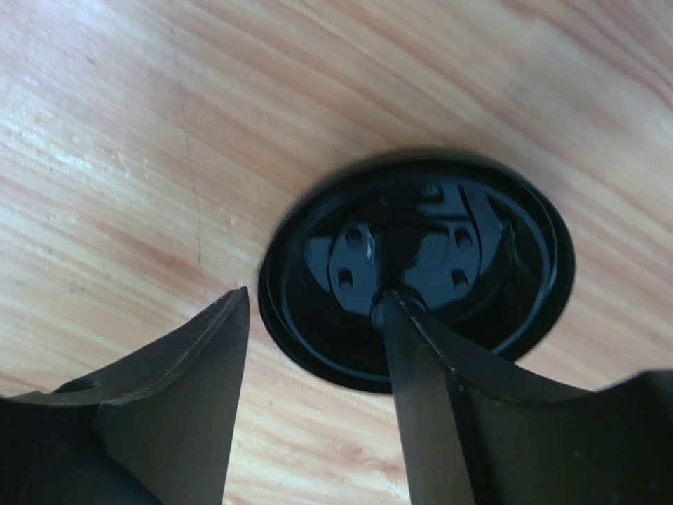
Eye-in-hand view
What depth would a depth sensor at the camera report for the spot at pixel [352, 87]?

approximately 12.3 cm

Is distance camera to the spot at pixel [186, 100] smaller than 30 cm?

yep

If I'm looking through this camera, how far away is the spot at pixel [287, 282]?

approximately 14.4 cm

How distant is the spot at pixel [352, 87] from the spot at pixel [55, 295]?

approximately 12.7 cm

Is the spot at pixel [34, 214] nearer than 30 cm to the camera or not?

yep

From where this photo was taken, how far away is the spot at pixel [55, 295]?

approximately 15.9 cm

